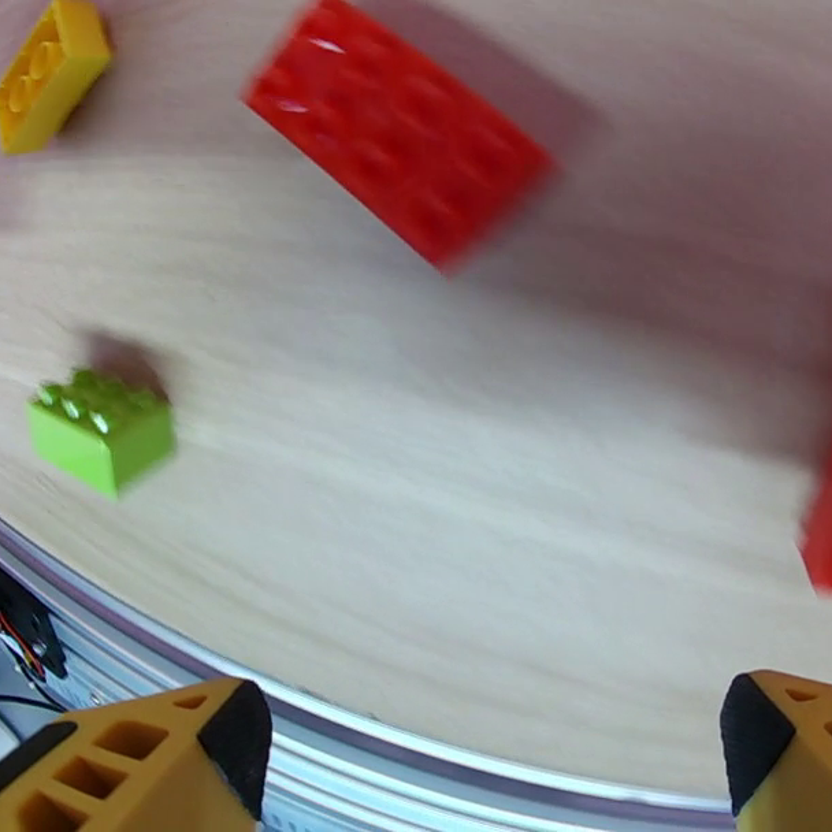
<question>Determine if the red lego @ (392, 125) is positioned left of the end effector. (Y/N)</question>
<answer>Y</answer>
<question>Moving forward 10 centimeters along where it's aimed, does the hand stay short of the red lego @ (392, 125)? (Y/N)</question>
<answer>N</answer>
<question>In the tool frame, what's the up-or-down component of the offset to the red lego @ (392, 125) from the tool axis?</question>
<answer>Up 9.2 centimeters</answer>
